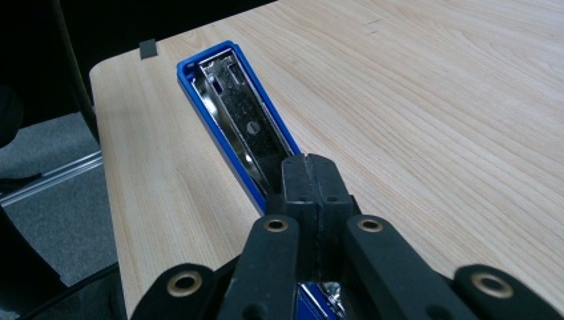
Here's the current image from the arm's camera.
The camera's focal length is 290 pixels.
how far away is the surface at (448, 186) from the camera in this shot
7.0 in
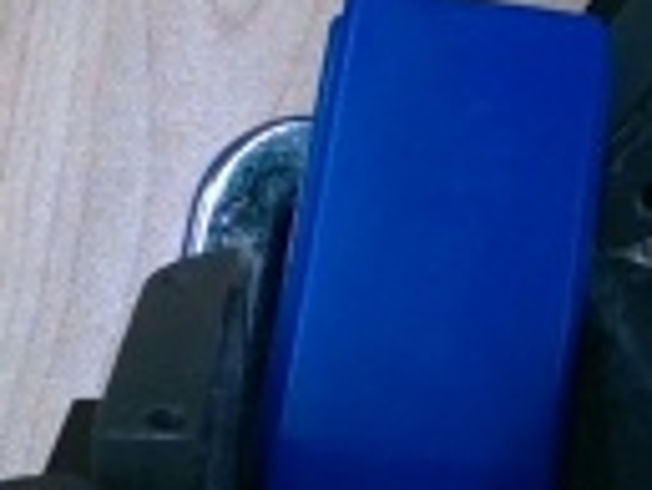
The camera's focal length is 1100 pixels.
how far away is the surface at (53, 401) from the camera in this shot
5.4 in
